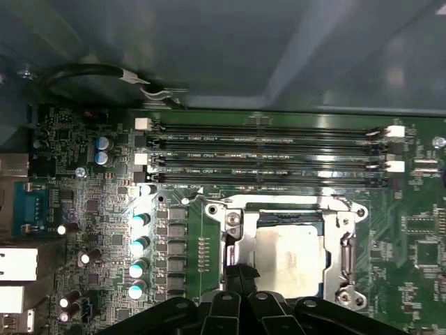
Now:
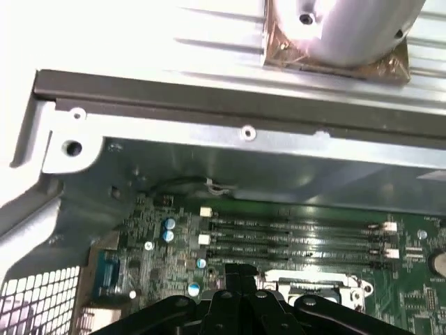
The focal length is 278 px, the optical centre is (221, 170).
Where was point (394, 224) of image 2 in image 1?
[401, 129]
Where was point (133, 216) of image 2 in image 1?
[59, 136]
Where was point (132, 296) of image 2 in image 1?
[61, 230]
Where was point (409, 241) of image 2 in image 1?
[420, 152]
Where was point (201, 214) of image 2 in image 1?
[137, 127]
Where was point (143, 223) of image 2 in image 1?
[73, 145]
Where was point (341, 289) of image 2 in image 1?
[326, 215]
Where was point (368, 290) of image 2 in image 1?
[362, 214]
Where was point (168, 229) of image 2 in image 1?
[101, 150]
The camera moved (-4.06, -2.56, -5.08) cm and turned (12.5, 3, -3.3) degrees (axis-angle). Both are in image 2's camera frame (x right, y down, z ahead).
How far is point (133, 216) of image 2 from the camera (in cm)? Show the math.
Same point in image 1: (59, 136)
Lens distortion: small
Corrected for the turn = (59, 136) rotated by (-12.5, -3, 3.3) degrees = (41, 187)
Parallax in x = 41 − 133 = -92 px
Pixels from centre = 41 − 221 = -180 px
Depth = (focal length × move right − pixels from centre × move ahead) ÷ parallax = (278 × (-4.06) − (-180) × (-5.08)) ÷ (-92) = (-1128.68 − 914.4) ÷ (-92) = -2043.08 ÷ (-92) = 22.2 cm
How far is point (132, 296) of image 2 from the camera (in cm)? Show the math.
Same point in image 1: (61, 230)
Lens distortion: small
Corrected for the turn = (61, 230) rotated by (-12.5, -3, 3.3) degrees = (23, 290)
Parallax in x = 23 − 132 = -109 px
Pixels from centre = 23 − 221 = -198 px
Depth = (focal length × move right − pixels from centre × move ahead) ÷ parallax = (278 × (-4.06) − (-198) × (-5.08)) ÷ (-109) = (-1128.68 − 1005.84) ÷ (-109) = -2134.52 ÷ (-109) = 19.6 cm
